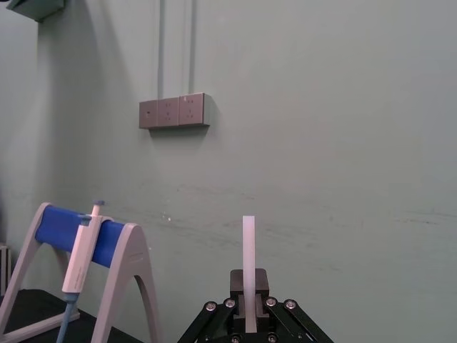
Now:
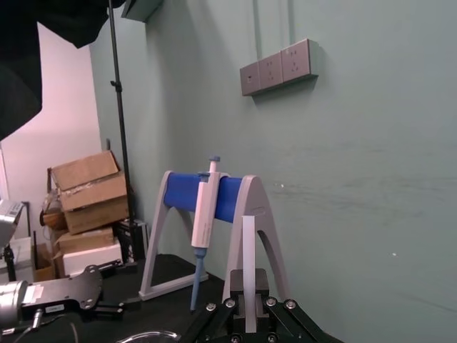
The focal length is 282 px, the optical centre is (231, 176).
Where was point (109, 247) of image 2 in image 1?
out of view
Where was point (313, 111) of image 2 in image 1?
[202, 155]
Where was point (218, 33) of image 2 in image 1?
[122, 61]
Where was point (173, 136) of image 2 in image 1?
[57, 152]
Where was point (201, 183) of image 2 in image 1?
[80, 226]
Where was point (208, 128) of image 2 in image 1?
[100, 151]
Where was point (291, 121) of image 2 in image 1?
[183, 160]
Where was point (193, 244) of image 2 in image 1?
[64, 289]
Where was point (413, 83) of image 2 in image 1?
[279, 149]
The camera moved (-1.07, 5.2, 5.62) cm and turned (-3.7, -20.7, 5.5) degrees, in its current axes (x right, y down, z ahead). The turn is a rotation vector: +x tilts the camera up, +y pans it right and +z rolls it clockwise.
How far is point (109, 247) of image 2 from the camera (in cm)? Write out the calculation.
Same point in image 1: out of view, so can't triangulate
Estimated depth ~ 158.3 cm
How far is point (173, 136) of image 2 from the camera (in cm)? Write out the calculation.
Same point in image 1: (57, 152)
Lens distortion: small
Corrected for the turn = (57, 152) rotated by (3.7, 20.7, -5.5) degrees = (174, 148)
Shift in y = 148 - 136 = 12 px
Pixels from centre = 148 - 176 = -28 px
Depth = (focal length * move down - pixels from centre * move ahead) / shift = (282 * 5.2 - (-28) * 5.62) / 12 = (1466.4 - (-157.36)) / 12 = 1623.76 / 12 = 135.3 cm
